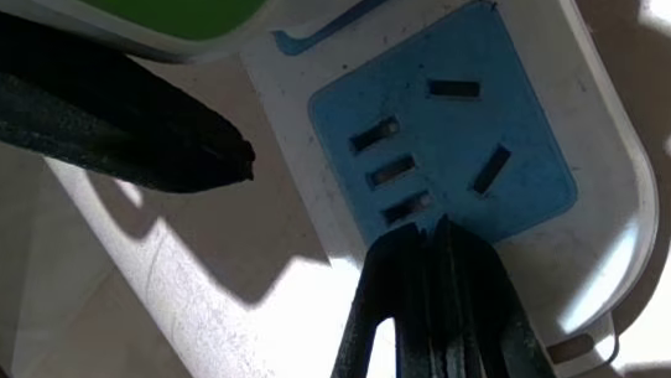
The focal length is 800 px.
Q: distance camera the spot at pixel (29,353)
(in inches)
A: Depth: 45.8 in.
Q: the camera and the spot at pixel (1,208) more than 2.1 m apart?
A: No.
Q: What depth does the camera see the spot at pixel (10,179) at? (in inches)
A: The camera is 48.3 in from the spot at pixel (10,179).
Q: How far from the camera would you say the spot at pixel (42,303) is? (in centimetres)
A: 116.5 cm, roughly.
